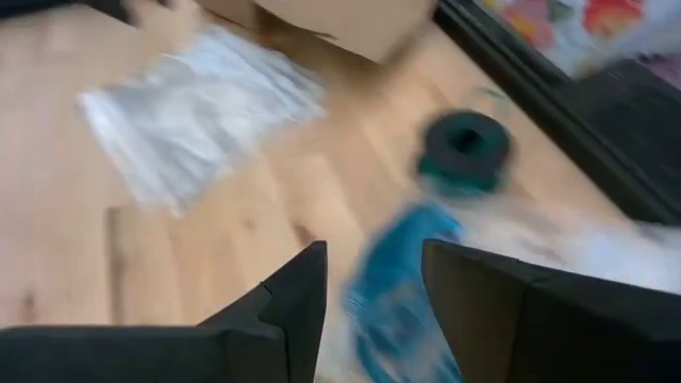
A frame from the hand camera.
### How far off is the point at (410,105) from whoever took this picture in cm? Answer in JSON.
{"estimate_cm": 31.8}

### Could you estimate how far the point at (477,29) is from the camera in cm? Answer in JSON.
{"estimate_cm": 34.5}

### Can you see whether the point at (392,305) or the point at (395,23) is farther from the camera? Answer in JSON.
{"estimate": "point at (395,23)"}

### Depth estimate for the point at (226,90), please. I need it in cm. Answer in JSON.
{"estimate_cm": 33.0}

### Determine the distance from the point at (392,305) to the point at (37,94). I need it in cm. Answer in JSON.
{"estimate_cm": 39.5}

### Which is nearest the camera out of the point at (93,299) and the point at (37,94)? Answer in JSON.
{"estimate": "point at (93,299)"}

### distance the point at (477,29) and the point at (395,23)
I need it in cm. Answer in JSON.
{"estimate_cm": 8.4}

